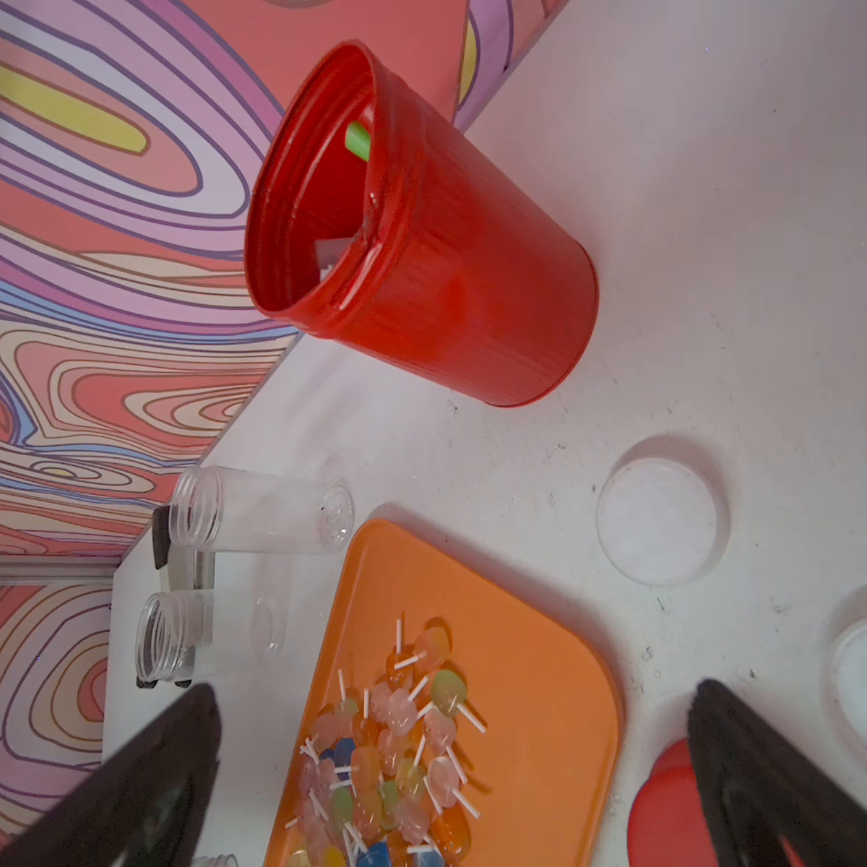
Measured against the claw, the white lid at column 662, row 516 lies right.
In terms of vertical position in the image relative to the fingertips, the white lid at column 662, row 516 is further up.
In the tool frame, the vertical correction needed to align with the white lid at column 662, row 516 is 4 centimeters down.
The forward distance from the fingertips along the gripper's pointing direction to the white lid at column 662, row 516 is 12 centimeters.
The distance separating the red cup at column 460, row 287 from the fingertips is 16 centimeters.
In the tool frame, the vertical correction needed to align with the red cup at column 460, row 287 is 5 centimeters up.
